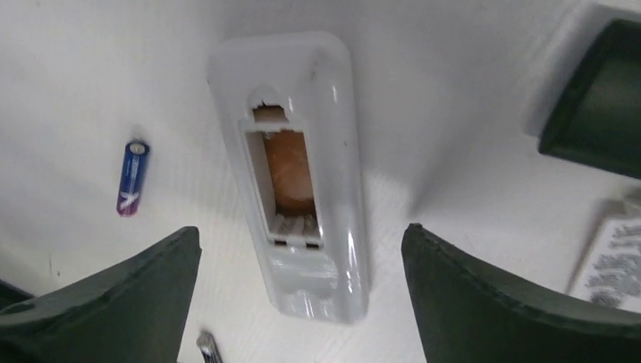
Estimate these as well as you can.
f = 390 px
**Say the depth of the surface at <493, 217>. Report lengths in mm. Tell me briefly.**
The surface at <493, 217> lies at roughly 146 millimeters from the camera.

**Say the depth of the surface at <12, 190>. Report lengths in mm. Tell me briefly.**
The surface at <12, 190> lies at roughly 216 millimeters from the camera.

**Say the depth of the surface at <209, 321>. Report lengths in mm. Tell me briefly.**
The surface at <209, 321> lies at roughly 238 millimeters from the camera.

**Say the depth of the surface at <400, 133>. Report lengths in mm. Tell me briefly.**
The surface at <400, 133> lies at roughly 137 millimeters from the camera.

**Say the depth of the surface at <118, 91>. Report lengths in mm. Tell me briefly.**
The surface at <118, 91> lies at roughly 158 millimeters from the camera.

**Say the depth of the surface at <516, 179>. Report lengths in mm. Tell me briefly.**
The surface at <516, 179> lies at roughly 136 millimeters from the camera.

